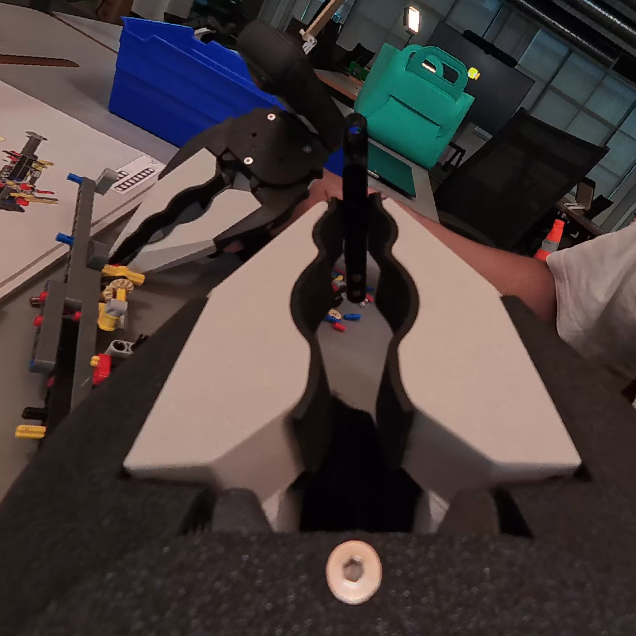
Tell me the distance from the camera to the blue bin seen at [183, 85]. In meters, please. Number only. 0.483
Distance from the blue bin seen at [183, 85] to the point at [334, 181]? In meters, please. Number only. 0.233
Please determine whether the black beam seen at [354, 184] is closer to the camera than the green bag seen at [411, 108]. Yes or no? yes
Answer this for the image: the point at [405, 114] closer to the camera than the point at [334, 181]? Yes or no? no
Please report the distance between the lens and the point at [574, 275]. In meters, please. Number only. 0.410
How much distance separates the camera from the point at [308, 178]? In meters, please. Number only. 0.311
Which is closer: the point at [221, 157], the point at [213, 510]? point at [213, 510]
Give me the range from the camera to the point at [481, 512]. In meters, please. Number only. 0.060
